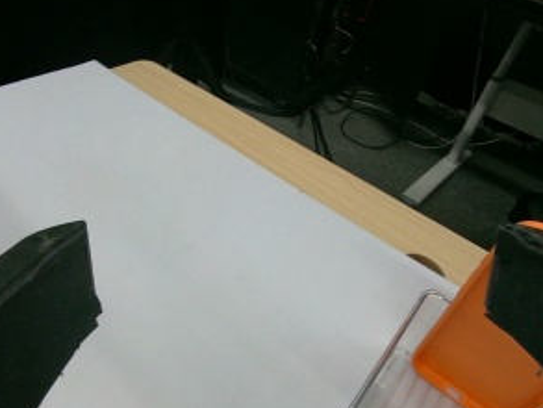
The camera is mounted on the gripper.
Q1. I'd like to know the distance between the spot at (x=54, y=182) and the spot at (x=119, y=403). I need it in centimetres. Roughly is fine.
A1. 24 cm

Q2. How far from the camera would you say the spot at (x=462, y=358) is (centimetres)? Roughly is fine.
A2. 28 cm

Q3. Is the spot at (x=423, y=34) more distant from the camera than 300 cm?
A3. no

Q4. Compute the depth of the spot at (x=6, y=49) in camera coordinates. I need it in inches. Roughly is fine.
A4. 43 in

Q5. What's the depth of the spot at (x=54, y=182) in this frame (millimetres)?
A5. 406 mm

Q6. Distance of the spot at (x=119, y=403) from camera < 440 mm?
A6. yes

